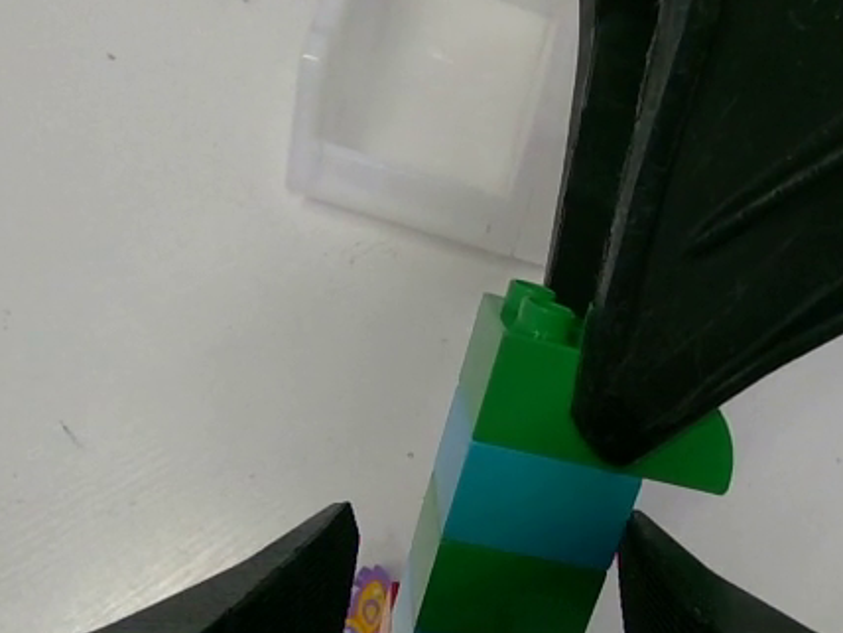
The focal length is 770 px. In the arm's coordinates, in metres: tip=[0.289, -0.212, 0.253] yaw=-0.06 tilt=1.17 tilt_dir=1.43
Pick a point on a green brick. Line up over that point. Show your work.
Green brick: at (518, 375)
Where the gripper would land: (482, 522)
Gap right in the image ≈ 0.000 m
Gap up in the image ≈ 0.018 m
Image right, in the arm's axes = (cos(yaw), sin(yaw)) = (cos(-0.06), sin(-0.06)) = (0.998, -0.060)
Image up, in the arm's axes = (-sin(yaw), cos(yaw)) = (0.060, 0.998)
Move = gap right * image right + gap up * image up = 0.000 * (0.998, -0.060) + 0.018 * (0.060, 0.998) = (0.001, 0.018) m
Target = tip + move = (0.289, -0.212) + (0.001, 0.018) = (0.290, -0.194) m
Distance to move = sqrt(0.001^2 + 0.018^2) = 0.018 m
Lined up before the move (within 0.02 m)? 0.018 < 0.02, so yes
